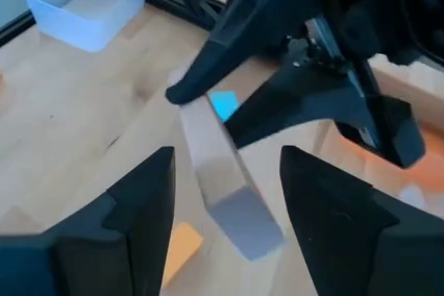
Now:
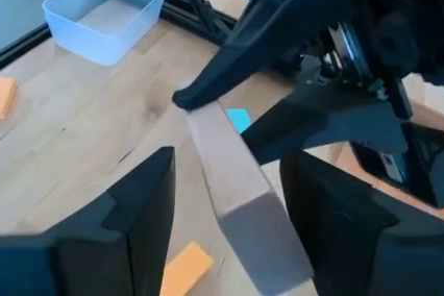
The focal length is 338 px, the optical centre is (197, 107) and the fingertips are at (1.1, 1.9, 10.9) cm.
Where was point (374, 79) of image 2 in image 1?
[345, 61]
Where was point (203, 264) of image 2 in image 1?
[195, 242]
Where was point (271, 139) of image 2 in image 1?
[254, 124]
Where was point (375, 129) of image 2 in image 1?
[348, 106]
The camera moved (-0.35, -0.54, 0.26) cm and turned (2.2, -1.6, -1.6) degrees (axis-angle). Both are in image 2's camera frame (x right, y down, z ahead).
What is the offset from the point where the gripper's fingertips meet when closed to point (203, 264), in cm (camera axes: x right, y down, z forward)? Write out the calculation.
In image 1: (195, 242)
Lens distortion: small
With the camera's turn undone = (195, 242) rotated by (-2.2, 1.6, 1.6) degrees = (200, 257)
Parallax in y = 257 - 264 = -7 px, too small to triangulate
Estimated depth ~ 33.5 cm
Right of the camera = (x - centre x) * depth / focal length = (203 - 197) * 33.5 / 338 = 0.6 cm
Down from the camera = (y - centre y) * depth / focal length = (264 - 107) * 33.5 / 338 = 15.6 cm
Offset = (right, down, depth) - fingertips = (0.6, 15.6, 33.5) - (1.1, 1.9, 10.9) = (-0.5, 13.7, 22.6) cm
Between the fingers? no
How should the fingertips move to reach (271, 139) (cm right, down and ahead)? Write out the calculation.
In image 1: (254, 124)
Lens distortion: small
With the camera's turn undone = (254, 124) rotated by (-2.2, 1.6, 1.6) degrees = (263, 139)
Parallax in x = 263 - 271 = -8 px, too small to triangulate
Estimated depth ~ 14.6 cm
Right of the camera = (x - centre x) * depth / focal length = (271 - 197) * 14.6 / 338 = 3.2 cm
Down from the camera = (y - centre y) * depth / focal length = (139 - 107) * 14.6 / 338 = 1.4 cm
Offset = (right, down, depth) - fingertips = (3.2, 1.4, 14.6) - (1.1, 1.9, 10.9) = (2.1, -0.5, 3.7) cm
Between the fingers? no
